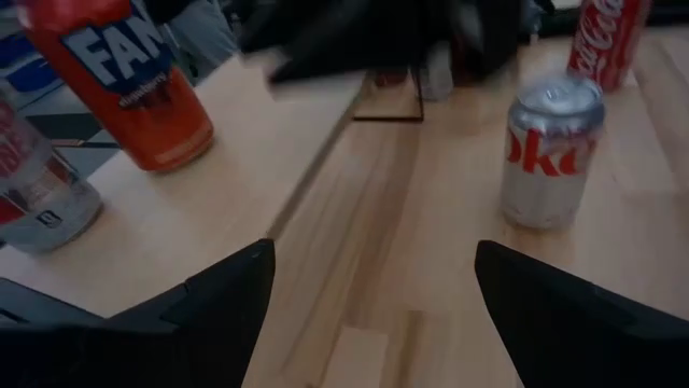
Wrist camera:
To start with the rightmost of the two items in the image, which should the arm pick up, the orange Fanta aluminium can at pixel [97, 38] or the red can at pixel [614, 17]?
the red can

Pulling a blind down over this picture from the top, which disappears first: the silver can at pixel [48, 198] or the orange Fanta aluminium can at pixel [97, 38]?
the orange Fanta aluminium can

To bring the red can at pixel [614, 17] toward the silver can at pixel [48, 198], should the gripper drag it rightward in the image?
no

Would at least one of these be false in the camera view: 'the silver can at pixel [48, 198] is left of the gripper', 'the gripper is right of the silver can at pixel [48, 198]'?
no

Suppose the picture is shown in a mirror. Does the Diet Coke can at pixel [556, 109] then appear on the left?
yes

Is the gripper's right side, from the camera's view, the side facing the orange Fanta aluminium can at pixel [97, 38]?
no

